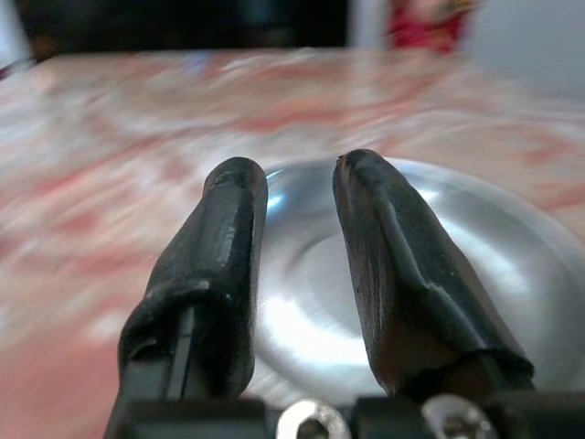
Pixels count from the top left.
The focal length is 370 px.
The depth of the spot at pixel (x=391, y=199) is 2.8 inches.
The z-distance from the camera to the spot at pixel (x=506, y=152) is 14.3 inches.
The plate at (x=512, y=257) sits 8.0 inches from the camera.
A straight line from the spot at pixel (x=560, y=205) to the plate at (x=512, y=257) would be 4.4 inches long.
